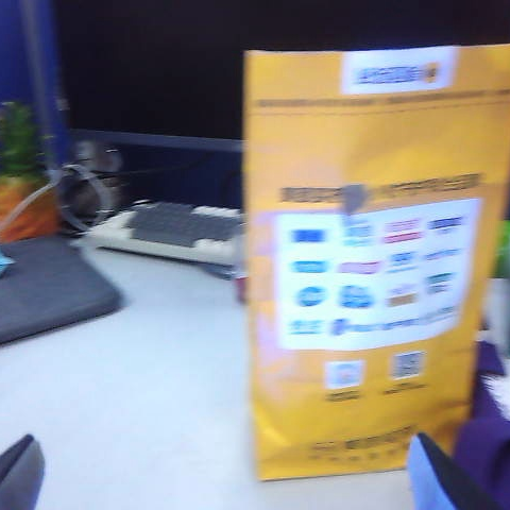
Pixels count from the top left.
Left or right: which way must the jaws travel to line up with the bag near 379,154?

right

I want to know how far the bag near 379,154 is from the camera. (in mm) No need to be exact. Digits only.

249

